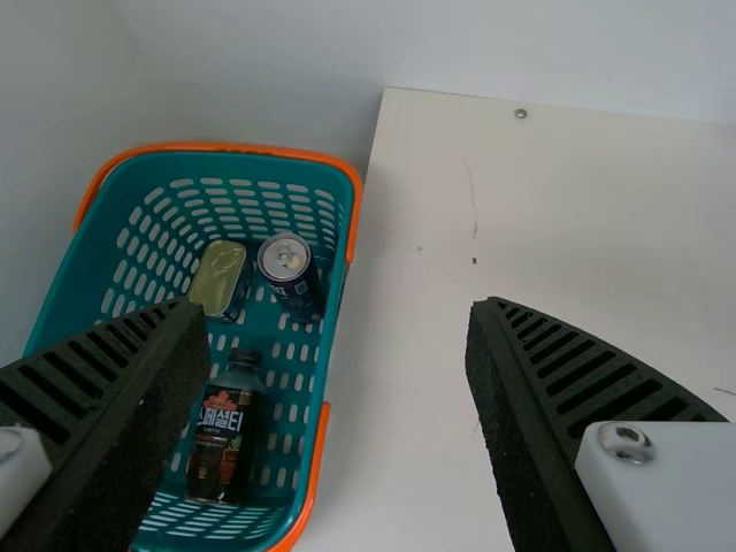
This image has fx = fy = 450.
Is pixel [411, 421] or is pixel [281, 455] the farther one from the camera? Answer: pixel [281, 455]
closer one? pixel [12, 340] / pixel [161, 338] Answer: pixel [161, 338]
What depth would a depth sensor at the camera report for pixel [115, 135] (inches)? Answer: 22.2 inches
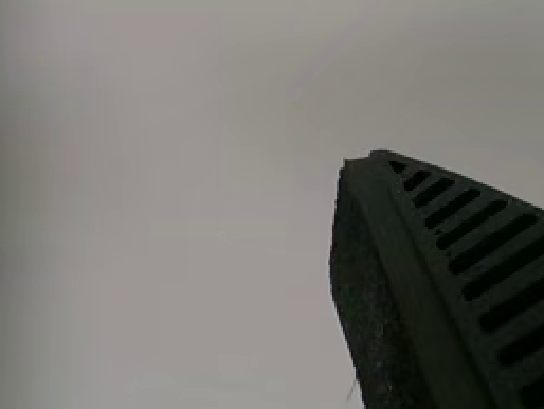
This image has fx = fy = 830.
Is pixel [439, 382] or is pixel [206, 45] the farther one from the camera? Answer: pixel [206, 45]
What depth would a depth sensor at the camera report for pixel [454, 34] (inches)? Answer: 15.2 inches
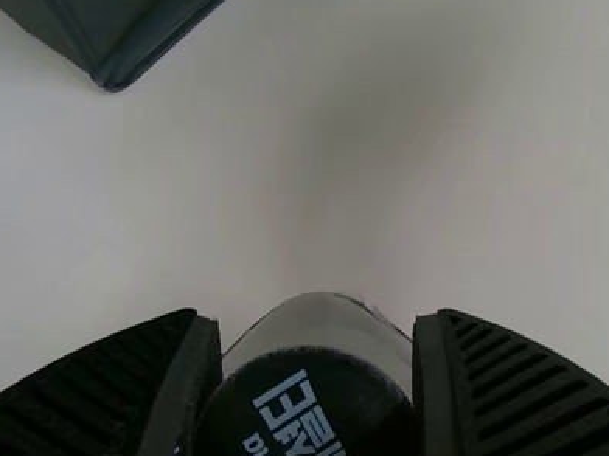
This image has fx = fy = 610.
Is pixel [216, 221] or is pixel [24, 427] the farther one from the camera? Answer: pixel [216, 221]
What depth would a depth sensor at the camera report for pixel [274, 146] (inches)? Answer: 13.3 inches
